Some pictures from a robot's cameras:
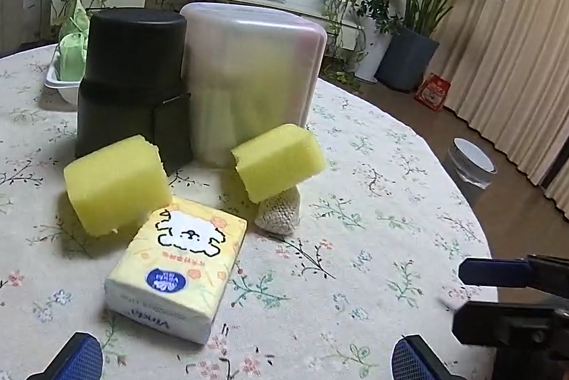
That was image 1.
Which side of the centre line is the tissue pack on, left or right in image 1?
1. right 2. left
2. left

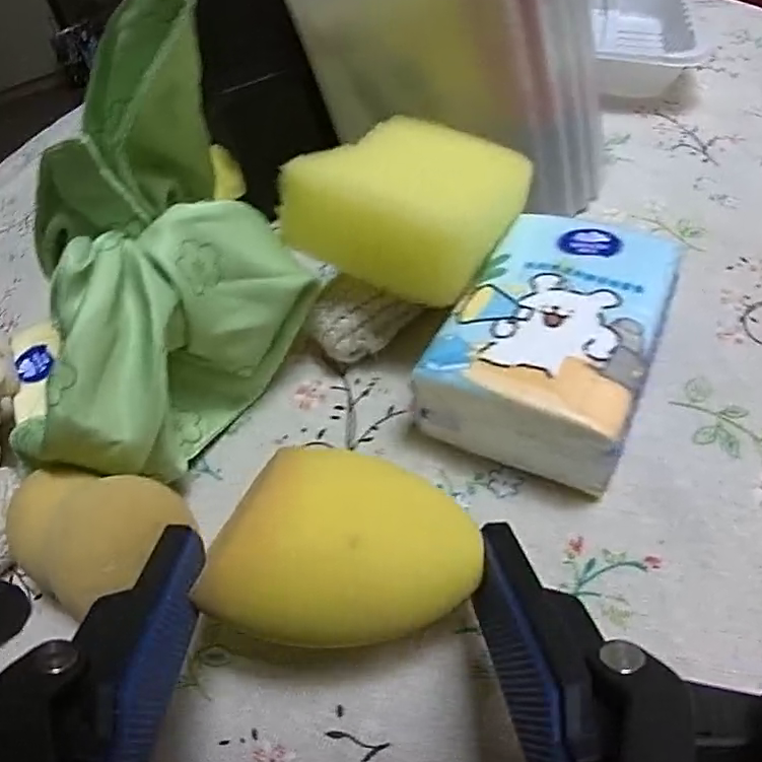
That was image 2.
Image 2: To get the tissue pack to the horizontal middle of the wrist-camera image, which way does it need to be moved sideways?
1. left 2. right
1. left

